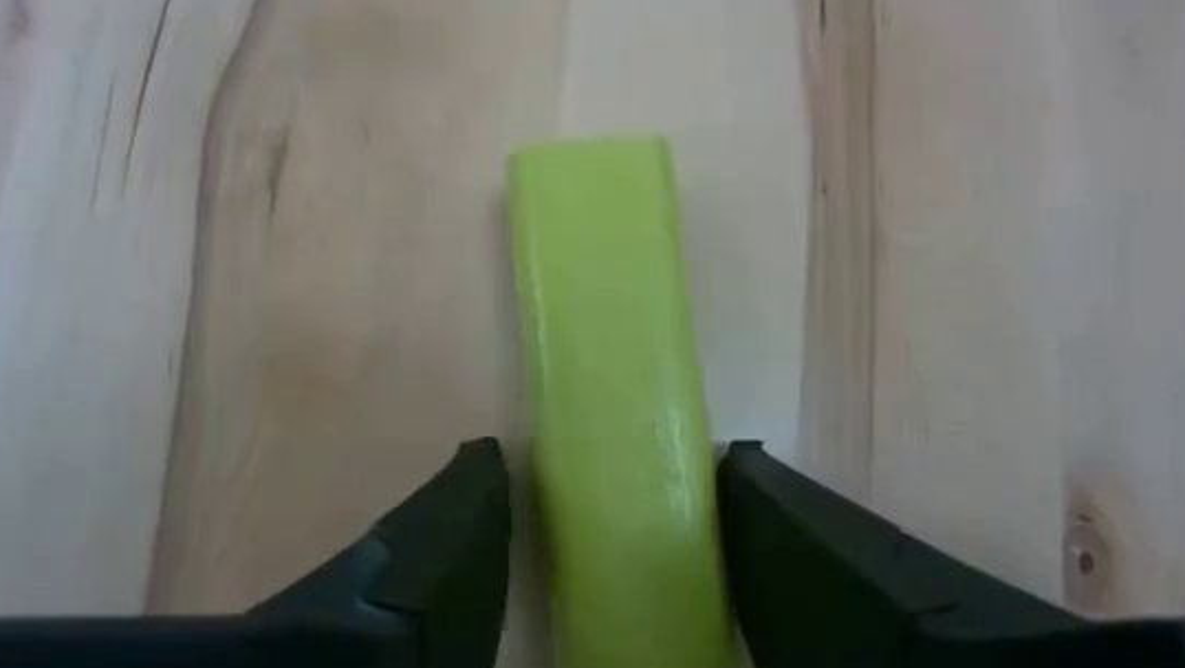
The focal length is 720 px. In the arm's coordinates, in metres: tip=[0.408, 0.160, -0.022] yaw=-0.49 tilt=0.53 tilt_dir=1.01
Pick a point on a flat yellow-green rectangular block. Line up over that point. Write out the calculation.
Flat yellow-green rectangular block: pixel (609, 492)
Where the gripper would land: (616, 471)
Offset right in the picture ≈ -0.004 m
Offset up in the picture ≈ -0.003 m
Picture right, in the arm's axes = (cos(yaw), sin(yaw)) = (cos(-0.49), sin(-0.49)) = (0.882, -0.471)
Picture up, in the arm's axes = (-sin(yaw), cos(yaw)) = (0.471, 0.882)
Move = offset right · picture right + offset up · picture up = -0.004 · (0.882, -0.471) + (-0.003) · (0.471, 0.882) = (-0.005, -0.001) m
New position = tip + move = (0.408, 0.160) + (-0.005, -0.001) = (0.403, 0.159) m
Length of the move = √((-0.005)² + (-0.001)²) = 0.005 m
Lined up to begin with (within 0.02 m)? 0.005 < 0.02, so yes
